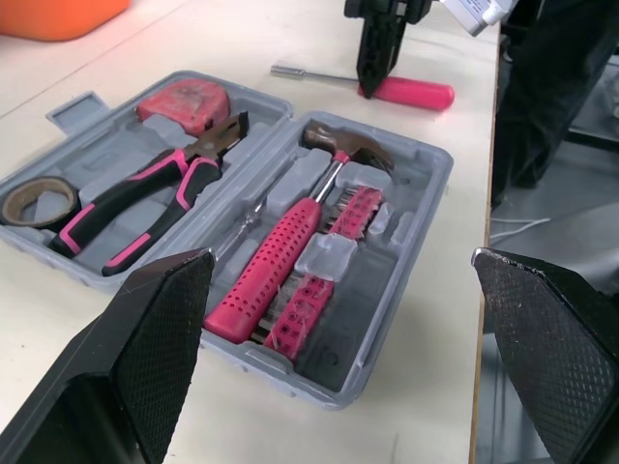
Which is closest to the camera between the point at column 291, row 141 and the point at column 485, row 48? the point at column 291, row 141
Which one is more in the foreground, the point at column 181, row 309 or the point at column 335, row 368? the point at column 181, row 309
How far off is the point at column 181, row 309 from the point at column 159, row 433? 23 millimeters
Which of the point at column 425, row 145 and the point at column 443, row 418 is at the greater distance from the camera? the point at column 425, row 145
